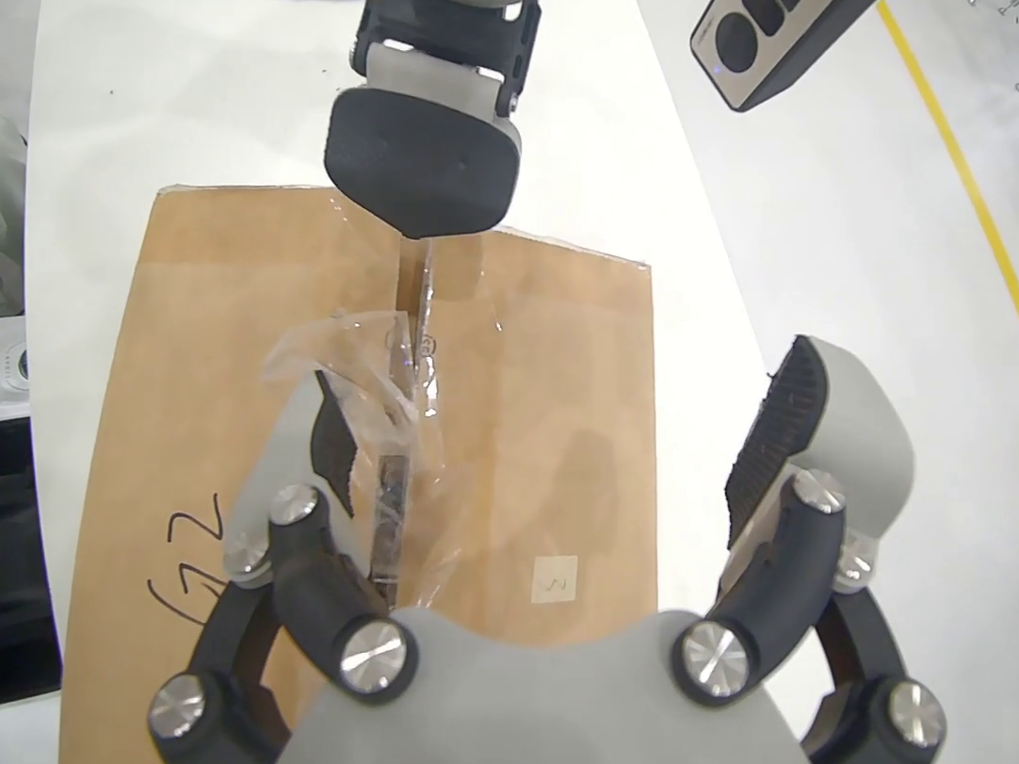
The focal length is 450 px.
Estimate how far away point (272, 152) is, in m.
0.376
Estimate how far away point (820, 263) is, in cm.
131.2
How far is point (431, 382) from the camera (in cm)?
19.5
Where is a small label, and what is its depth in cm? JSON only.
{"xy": [554, 582], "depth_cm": 19.7}
